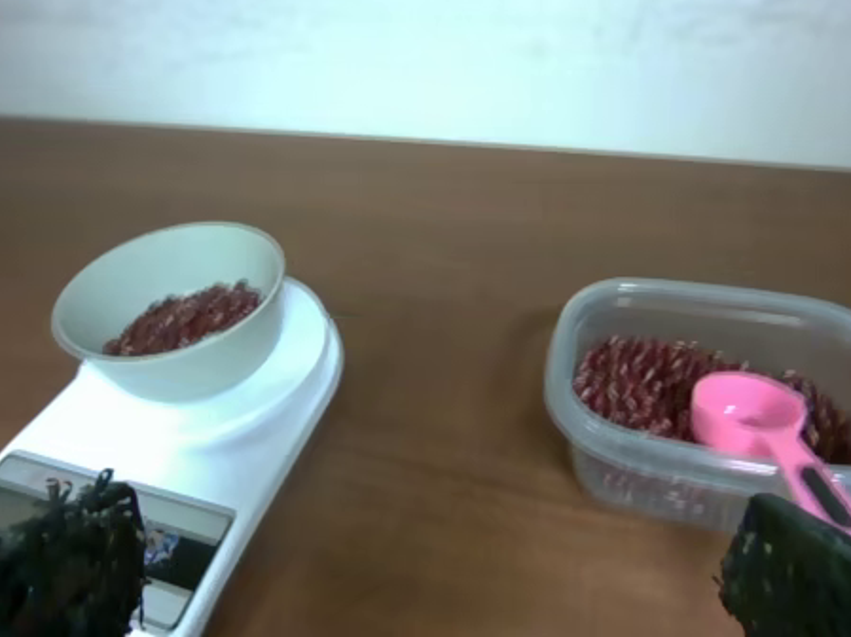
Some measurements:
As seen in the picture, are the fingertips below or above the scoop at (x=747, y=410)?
below

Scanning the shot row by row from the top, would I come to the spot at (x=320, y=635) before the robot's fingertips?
no

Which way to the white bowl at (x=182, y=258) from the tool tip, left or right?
left

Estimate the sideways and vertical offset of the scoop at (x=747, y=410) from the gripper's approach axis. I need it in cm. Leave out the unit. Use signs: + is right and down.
(+14, +10)

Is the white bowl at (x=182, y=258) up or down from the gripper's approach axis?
down

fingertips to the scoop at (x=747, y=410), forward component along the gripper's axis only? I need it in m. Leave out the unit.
0.17

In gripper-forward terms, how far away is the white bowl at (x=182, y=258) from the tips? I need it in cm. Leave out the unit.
29

